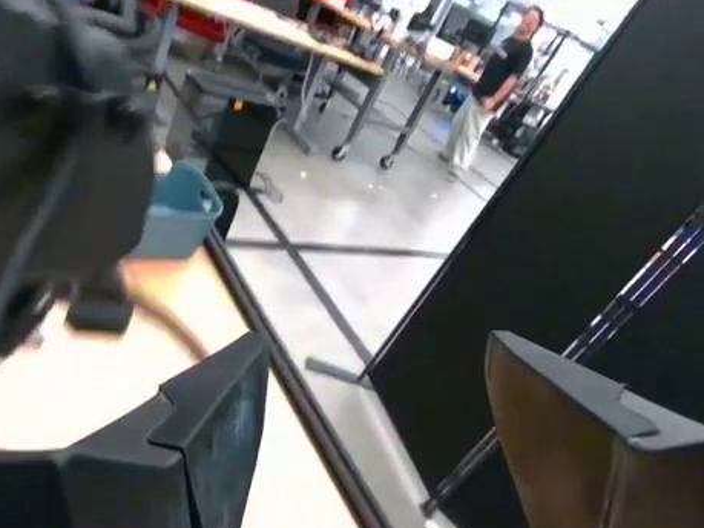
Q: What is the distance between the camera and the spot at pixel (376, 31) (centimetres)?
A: 357.7
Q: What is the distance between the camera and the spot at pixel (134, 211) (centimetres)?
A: 16.3
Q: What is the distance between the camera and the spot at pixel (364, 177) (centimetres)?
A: 389.7
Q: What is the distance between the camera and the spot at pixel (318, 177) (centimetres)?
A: 349.2
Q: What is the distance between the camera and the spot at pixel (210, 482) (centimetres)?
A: 6.8
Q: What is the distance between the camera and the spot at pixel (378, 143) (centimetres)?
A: 474.9
